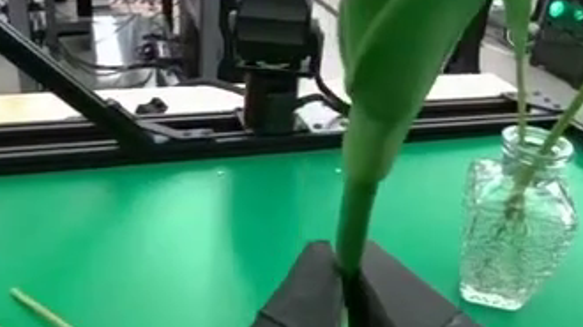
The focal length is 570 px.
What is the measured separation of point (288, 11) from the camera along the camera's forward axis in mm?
527

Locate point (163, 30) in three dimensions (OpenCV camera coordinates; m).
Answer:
(-0.583, -0.602, 2.614)

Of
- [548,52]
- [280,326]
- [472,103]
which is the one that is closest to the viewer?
[280,326]

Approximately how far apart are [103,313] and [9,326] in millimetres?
60

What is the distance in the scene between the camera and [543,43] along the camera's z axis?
3.489 m

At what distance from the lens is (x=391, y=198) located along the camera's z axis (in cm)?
55.1

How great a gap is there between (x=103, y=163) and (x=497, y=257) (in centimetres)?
36.8

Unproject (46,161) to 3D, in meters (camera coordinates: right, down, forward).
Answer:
(-0.233, -0.002, 0.543)

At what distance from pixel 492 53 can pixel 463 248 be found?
11.128 feet

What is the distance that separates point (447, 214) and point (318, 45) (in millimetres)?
201

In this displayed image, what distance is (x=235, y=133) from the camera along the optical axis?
1.952 ft

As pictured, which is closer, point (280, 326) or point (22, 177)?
point (280, 326)

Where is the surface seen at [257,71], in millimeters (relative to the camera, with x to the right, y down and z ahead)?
(-34, -90, 563)

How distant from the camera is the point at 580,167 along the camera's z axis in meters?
0.635

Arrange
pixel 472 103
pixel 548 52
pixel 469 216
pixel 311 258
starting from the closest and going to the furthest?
pixel 311 258 < pixel 469 216 < pixel 472 103 < pixel 548 52

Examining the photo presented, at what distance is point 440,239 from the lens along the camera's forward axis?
19.65 inches

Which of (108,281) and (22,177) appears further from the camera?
(22,177)

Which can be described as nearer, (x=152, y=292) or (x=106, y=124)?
(x=152, y=292)

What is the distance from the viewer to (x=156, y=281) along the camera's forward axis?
423 millimetres

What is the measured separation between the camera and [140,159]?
0.567m

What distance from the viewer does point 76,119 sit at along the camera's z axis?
0.585 meters

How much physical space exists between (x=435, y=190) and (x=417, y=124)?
125mm

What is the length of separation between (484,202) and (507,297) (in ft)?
0.269
